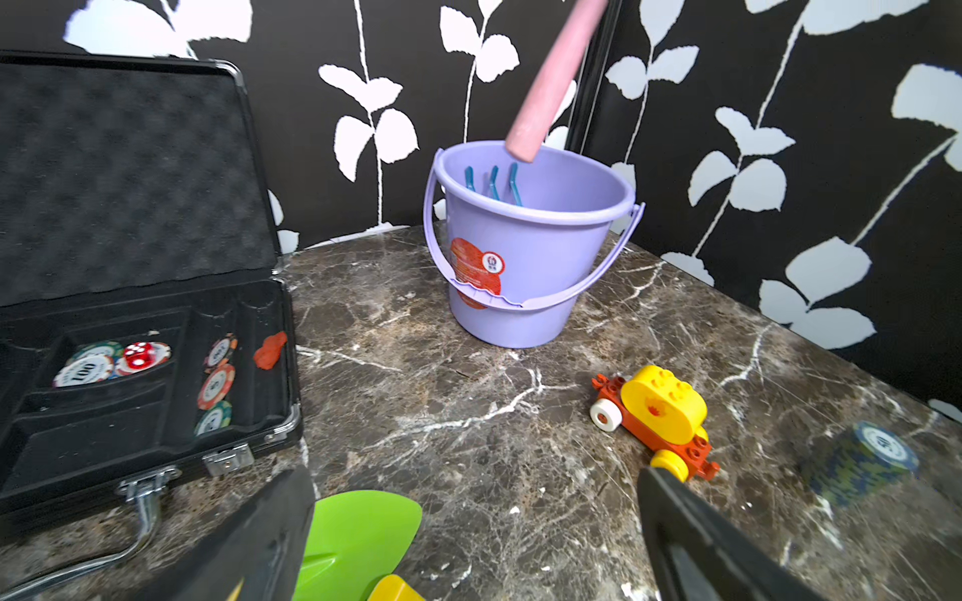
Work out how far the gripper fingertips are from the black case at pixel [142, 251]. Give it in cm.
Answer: 44.4 centimeters
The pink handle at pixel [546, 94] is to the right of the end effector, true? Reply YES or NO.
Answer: YES
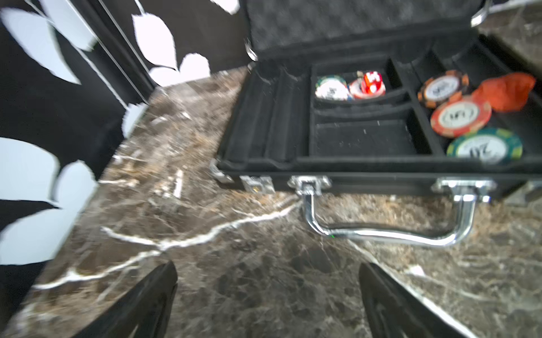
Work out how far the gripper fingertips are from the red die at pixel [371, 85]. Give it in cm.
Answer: 22.2 centimeters
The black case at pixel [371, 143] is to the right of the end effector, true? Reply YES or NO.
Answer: YES
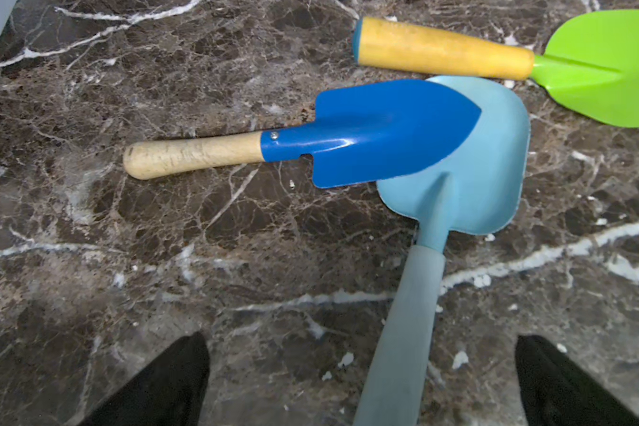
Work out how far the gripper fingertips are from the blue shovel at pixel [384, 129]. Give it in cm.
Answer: 11.0 centimeters
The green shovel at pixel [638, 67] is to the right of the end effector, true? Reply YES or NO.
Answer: YES
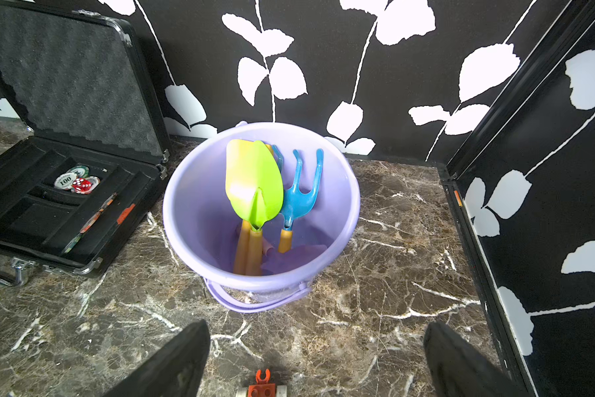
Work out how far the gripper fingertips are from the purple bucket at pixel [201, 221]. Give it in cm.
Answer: 23.5 centimeters
